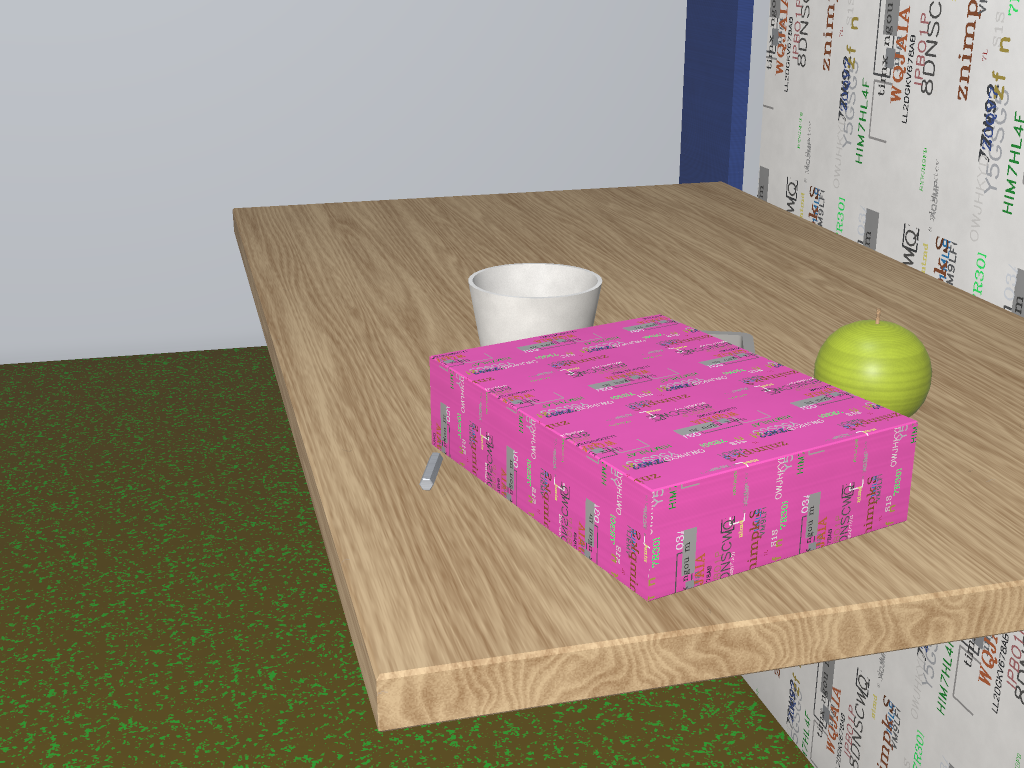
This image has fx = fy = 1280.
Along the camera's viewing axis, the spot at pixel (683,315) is 1.069 metres out.
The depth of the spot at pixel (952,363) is 0.953 metres.
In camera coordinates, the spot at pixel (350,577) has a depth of 0.643 metres.
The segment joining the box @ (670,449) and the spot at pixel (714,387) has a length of 0.098 metres.
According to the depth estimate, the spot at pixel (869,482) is 0.676 metres from the camera.
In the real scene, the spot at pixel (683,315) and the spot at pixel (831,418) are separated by 0.393 metres, point to point.
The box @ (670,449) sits 0.645 metres from the camera.
